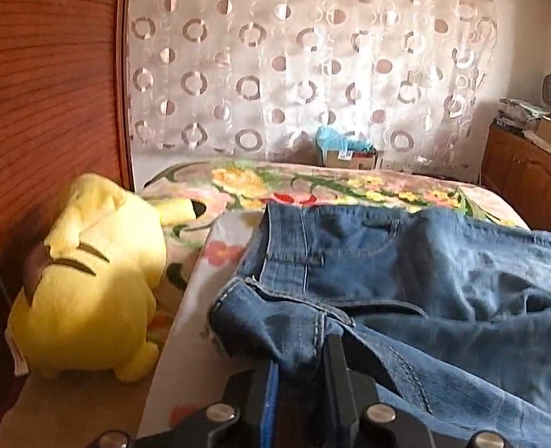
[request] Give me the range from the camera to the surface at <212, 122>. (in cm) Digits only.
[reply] 201.7
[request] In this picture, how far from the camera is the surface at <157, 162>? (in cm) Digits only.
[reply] 211.9
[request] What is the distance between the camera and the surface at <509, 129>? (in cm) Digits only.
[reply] 184.5
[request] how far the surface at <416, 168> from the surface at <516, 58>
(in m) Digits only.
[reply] 1.100
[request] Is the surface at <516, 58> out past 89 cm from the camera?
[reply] Yes.
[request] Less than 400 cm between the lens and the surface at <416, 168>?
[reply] Yes.
